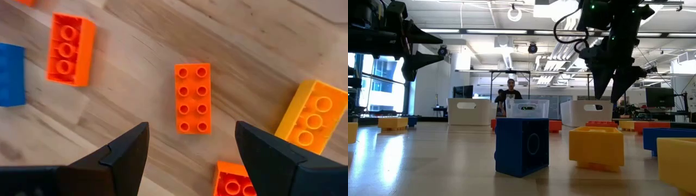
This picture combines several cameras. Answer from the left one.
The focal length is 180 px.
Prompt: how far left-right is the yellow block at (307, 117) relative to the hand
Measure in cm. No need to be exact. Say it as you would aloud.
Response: Right ten centimetres

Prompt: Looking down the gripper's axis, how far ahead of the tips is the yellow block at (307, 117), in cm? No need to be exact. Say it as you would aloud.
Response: Four centimetres

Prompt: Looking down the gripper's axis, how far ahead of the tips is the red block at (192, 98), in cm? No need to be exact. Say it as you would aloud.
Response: Five centimetres

